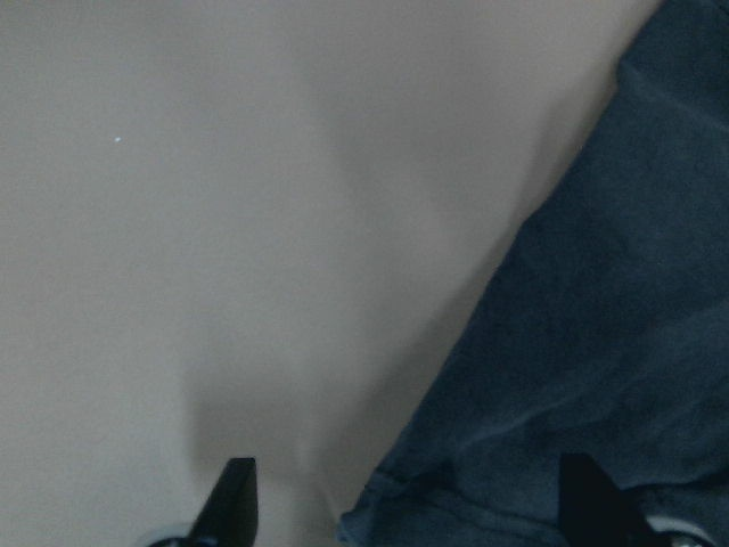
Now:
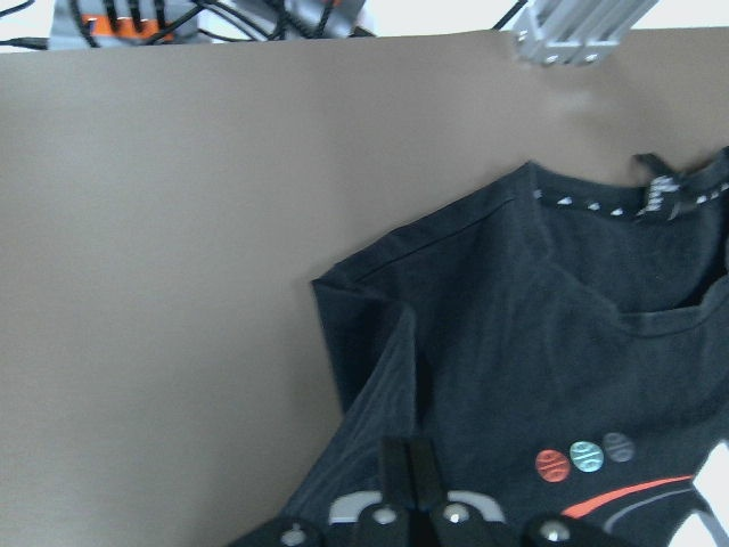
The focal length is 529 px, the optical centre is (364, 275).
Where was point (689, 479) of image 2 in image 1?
out of view
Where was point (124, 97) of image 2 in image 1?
out of view
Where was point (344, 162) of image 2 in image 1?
out of view
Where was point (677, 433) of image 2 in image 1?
out of view
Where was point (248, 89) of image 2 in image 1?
out of view
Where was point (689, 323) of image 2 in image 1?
out of view
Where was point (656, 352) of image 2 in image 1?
out of view
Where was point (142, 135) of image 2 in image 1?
out of view
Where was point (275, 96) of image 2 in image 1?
out of view
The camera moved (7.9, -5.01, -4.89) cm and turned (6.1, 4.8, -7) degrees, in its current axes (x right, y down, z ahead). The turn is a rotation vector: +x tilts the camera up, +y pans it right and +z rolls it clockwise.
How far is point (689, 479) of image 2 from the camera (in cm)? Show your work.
In image 1: out of view, so can't triangulate
Depth ≈ 29.9 cm
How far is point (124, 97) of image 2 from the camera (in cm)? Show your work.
In image 1: out of view, so can't triangulate
Depth ≈ 28.8 cm
